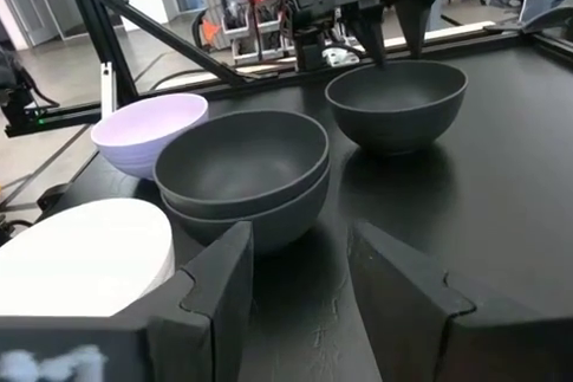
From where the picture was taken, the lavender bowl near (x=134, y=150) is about 42.2 centimetres away.
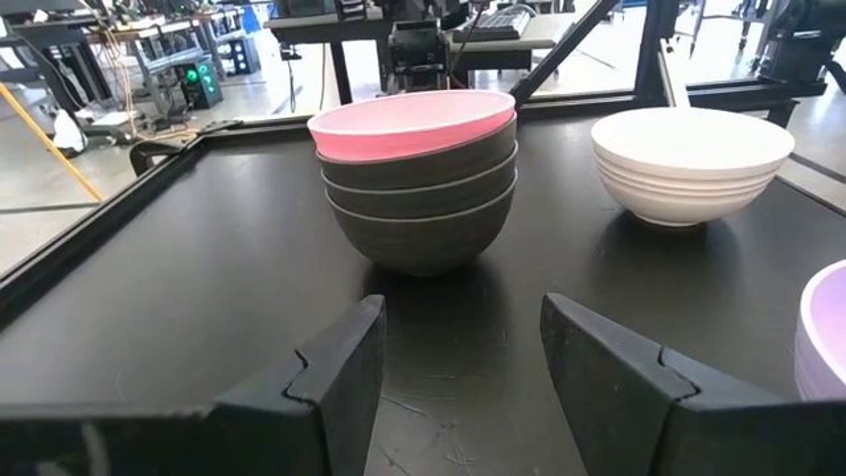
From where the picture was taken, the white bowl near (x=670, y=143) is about 42.1 centimetres away.
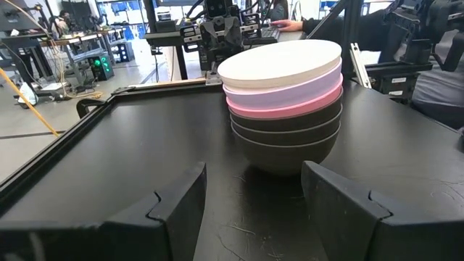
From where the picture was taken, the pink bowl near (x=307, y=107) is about 25.1 centimetres away.
